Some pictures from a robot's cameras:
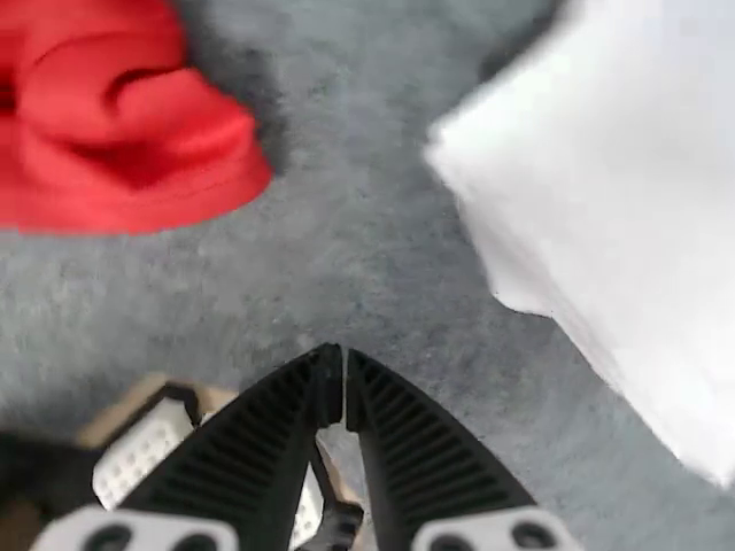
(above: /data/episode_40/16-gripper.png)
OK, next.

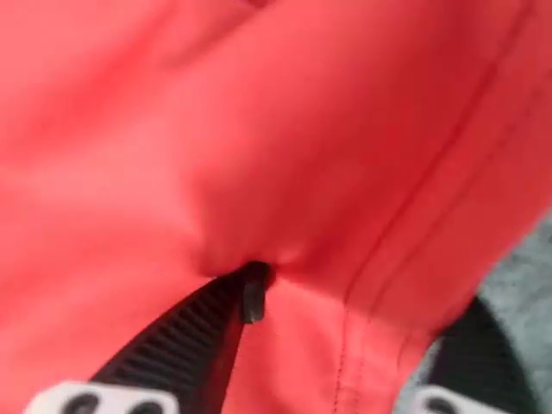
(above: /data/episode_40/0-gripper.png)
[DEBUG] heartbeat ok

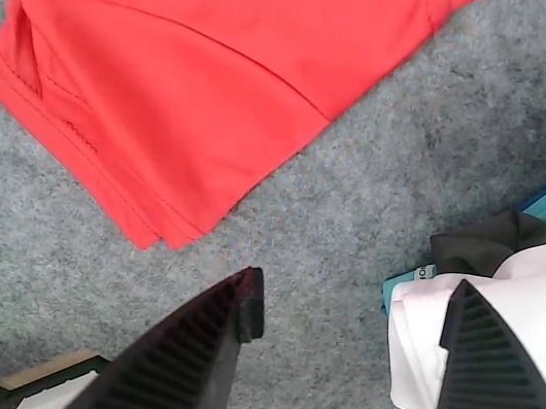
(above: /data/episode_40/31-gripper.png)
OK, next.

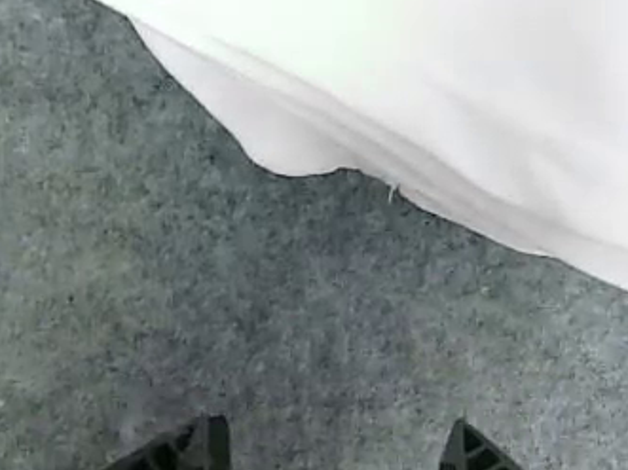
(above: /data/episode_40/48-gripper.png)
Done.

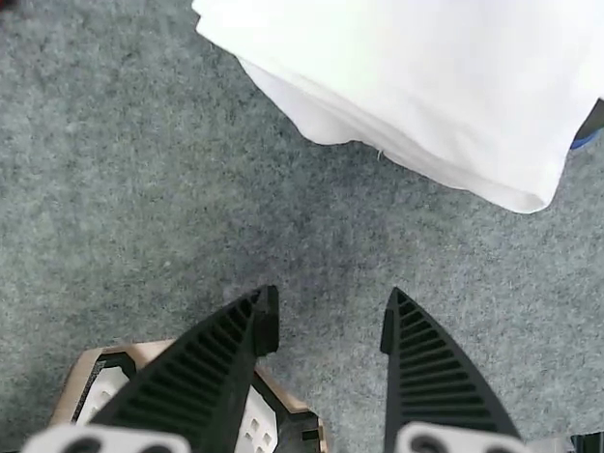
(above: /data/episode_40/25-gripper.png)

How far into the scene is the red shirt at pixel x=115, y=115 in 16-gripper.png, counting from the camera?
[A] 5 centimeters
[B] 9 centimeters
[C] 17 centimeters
C
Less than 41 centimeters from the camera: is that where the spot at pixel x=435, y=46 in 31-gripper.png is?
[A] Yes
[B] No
A
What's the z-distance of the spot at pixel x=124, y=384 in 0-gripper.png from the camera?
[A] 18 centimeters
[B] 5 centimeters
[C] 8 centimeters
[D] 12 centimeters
C
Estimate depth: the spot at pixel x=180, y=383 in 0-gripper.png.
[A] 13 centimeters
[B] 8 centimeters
B
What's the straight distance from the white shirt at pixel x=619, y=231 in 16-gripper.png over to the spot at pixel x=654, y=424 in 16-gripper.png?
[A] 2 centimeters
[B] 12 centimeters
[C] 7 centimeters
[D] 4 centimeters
C
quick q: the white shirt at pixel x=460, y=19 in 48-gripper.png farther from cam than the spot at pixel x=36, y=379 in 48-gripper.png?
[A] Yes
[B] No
B
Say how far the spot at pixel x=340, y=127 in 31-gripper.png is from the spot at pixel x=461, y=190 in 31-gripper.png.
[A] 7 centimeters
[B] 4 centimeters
A
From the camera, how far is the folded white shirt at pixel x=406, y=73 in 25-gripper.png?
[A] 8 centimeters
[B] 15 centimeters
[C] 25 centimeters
B
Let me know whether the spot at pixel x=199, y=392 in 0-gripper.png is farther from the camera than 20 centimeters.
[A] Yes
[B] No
B
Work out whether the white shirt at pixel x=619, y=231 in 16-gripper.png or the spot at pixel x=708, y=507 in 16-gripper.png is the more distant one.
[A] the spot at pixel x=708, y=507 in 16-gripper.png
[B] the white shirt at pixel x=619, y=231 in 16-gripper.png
A
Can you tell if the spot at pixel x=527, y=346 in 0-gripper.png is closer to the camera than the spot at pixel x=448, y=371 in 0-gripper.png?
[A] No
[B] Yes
A
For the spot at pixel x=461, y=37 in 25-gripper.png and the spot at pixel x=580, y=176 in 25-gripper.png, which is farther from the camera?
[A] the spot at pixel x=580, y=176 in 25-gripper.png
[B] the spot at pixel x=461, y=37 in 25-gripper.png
A
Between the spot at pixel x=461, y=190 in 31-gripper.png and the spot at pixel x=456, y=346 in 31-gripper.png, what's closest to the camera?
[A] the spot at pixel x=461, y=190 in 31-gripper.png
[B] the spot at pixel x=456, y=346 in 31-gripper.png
B
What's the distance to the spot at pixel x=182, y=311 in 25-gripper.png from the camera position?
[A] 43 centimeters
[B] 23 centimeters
B
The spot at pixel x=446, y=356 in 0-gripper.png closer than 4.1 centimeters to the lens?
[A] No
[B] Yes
A
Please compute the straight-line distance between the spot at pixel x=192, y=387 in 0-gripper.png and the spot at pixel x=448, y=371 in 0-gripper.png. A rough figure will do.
5 centimeters
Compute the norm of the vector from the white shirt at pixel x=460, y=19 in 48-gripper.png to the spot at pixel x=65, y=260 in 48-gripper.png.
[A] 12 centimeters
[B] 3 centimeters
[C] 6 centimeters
A
